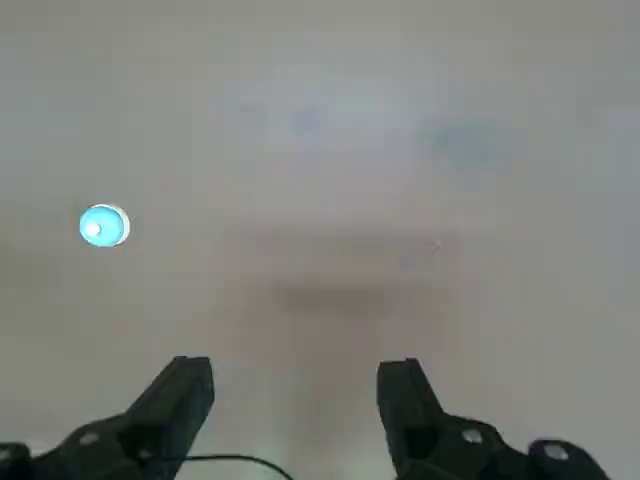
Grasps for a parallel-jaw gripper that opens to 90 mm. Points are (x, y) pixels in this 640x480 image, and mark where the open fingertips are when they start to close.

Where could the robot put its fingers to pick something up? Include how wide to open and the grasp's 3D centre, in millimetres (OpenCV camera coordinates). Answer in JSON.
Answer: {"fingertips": [[97, 197], [119, 250]], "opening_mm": 83, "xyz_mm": [-315, -29, 564]}

